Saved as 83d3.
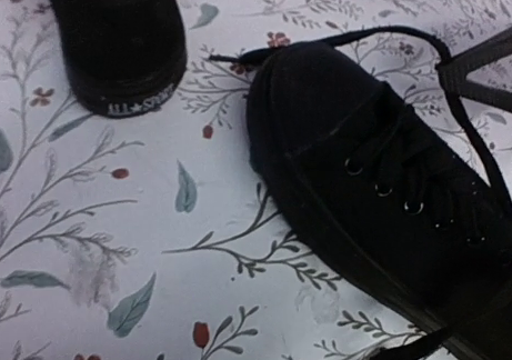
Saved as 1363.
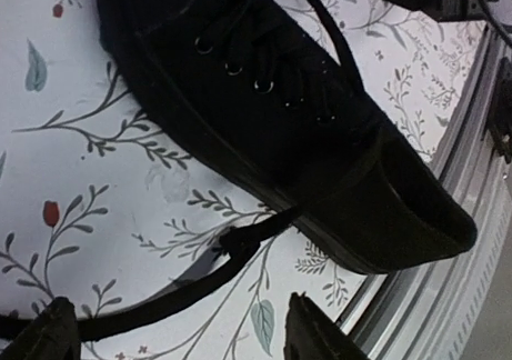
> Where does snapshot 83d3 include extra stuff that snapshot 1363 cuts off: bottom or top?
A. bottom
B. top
B.
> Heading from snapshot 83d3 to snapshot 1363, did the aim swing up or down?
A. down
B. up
A.
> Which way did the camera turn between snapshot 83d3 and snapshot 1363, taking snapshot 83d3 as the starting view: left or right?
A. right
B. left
A.
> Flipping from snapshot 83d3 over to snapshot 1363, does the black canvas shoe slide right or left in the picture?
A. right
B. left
B.
